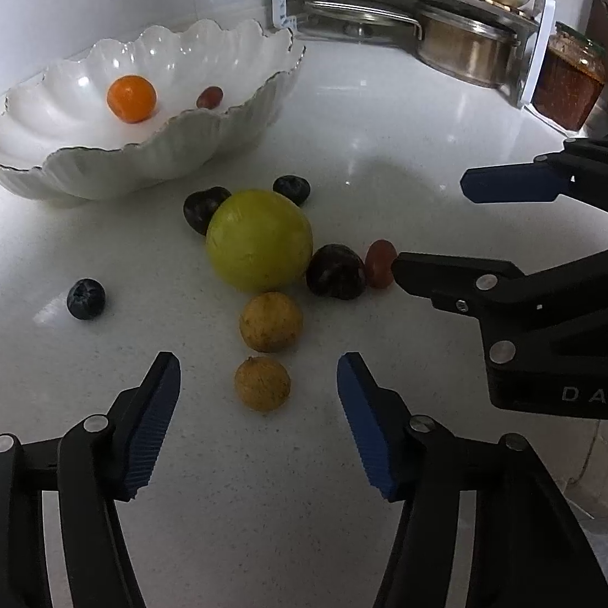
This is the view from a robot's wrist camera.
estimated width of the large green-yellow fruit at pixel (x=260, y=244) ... 4.7 cm
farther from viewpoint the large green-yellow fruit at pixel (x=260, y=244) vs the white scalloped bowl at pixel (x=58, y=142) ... the white scalloped bowl
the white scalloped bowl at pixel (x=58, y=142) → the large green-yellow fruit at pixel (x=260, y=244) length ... 25.5 cm
